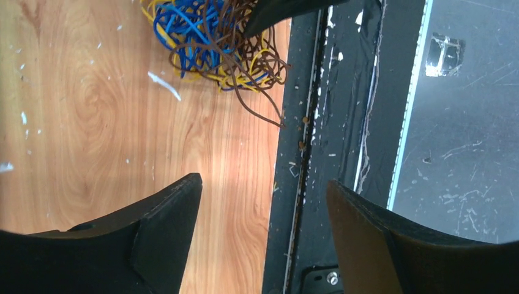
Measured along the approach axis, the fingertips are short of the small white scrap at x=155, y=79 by 10.6 cm.
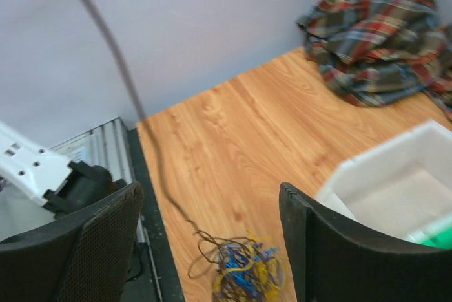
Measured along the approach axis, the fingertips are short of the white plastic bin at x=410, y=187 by 13.8 cm.
